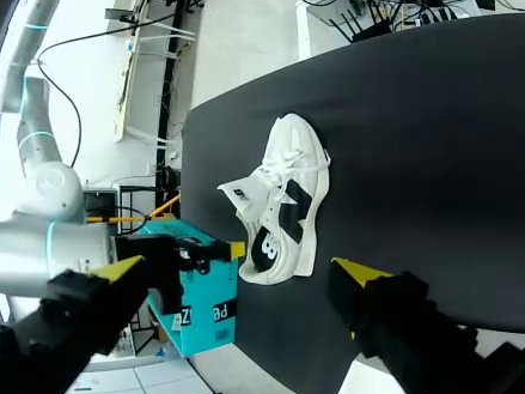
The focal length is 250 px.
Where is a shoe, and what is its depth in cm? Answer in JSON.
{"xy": [279, 201], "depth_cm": 37.0}
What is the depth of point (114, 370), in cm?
221.8
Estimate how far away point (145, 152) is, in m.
3.290
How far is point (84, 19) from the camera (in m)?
2.611
